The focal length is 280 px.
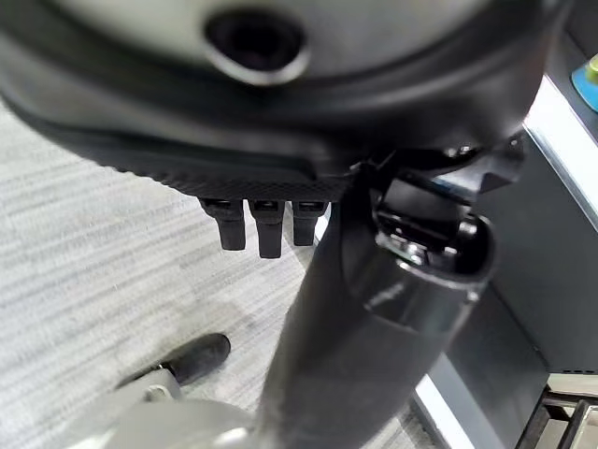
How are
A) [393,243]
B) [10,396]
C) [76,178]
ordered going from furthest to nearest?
[76,178]
[10,396]
[393,243]

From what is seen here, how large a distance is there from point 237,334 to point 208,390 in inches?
4.50

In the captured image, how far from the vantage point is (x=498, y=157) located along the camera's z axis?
0.07 m

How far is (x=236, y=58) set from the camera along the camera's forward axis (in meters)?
0.05

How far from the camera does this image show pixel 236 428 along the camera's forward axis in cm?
19.8

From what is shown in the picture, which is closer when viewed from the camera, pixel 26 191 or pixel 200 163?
pixel 200 163

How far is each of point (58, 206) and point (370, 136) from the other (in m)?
0.72

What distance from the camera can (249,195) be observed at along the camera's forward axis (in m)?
0.09

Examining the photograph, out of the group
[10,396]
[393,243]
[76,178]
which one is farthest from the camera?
[76,178]

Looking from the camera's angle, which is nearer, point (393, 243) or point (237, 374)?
point (393, 243)

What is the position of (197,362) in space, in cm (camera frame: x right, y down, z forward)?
(-21.4, 23.3, 52.7)

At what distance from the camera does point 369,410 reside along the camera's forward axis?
0.263 feet

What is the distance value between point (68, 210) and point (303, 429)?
2.241ft

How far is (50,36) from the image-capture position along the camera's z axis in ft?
0.14

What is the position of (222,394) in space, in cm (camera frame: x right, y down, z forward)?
(-18.0, 31.5, 57.0)

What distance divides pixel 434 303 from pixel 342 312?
2.1 cm

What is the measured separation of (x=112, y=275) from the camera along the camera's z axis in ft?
1.83

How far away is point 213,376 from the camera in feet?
1.88

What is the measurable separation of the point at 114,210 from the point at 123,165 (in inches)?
25.41

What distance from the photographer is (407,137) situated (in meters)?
0.06

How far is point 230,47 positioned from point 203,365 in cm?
58.8

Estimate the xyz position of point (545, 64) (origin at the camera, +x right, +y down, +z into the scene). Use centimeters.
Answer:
(4.3, -3.2, 5.2)

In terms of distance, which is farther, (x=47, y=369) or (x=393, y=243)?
(x=47, y=369)
